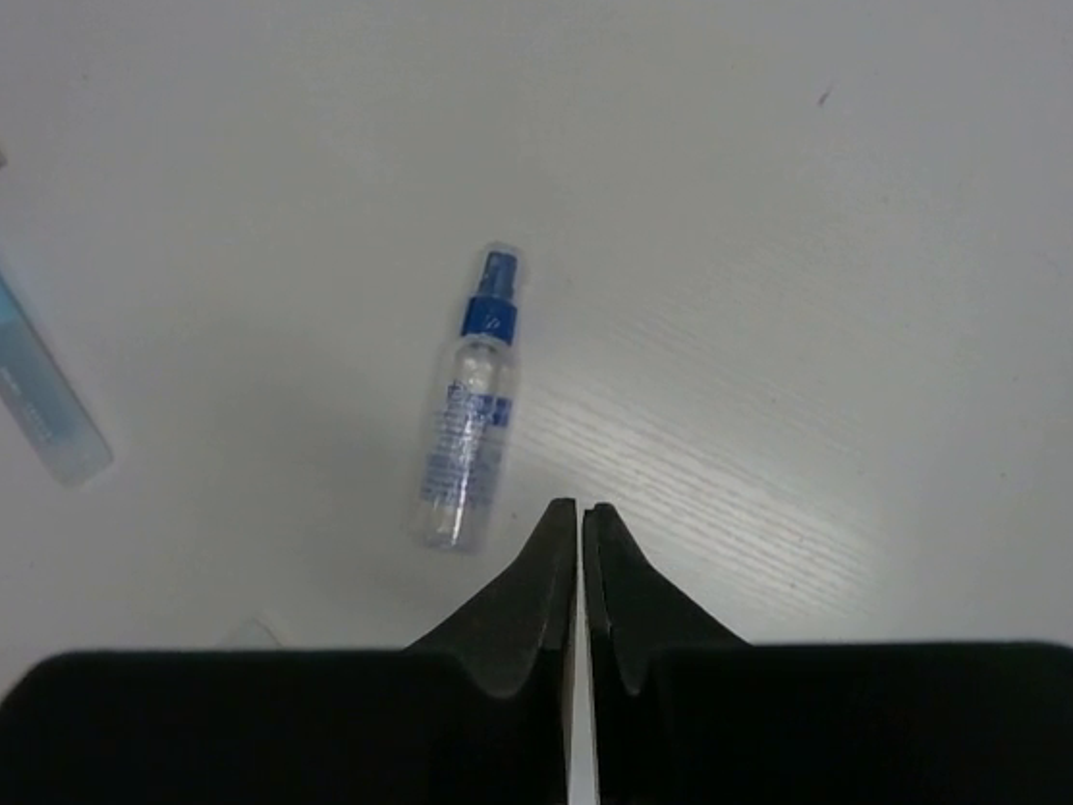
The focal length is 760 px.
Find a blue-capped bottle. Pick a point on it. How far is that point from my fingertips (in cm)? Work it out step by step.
Where the fingertips would meet: pixel (578, 519), depth ≈ 14.9 cm
Blue-capped bottle: pixel (469, 417), depth ≈ 30.7 cm
Ahead = object depth - fingertip depth = 30.7 - 14.9 = 15.8 cm
Right of the fingertips ≈ -4.7 cm
Down from the fingertips ≈ -1.8 cm
Distance = √(ahead² + right² + down²) = √(15.8² + (-4.7)² + (-1.8)²) = 16.6 cm
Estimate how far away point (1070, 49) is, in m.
0.37
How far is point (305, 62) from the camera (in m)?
0.35
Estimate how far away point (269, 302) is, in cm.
33.6
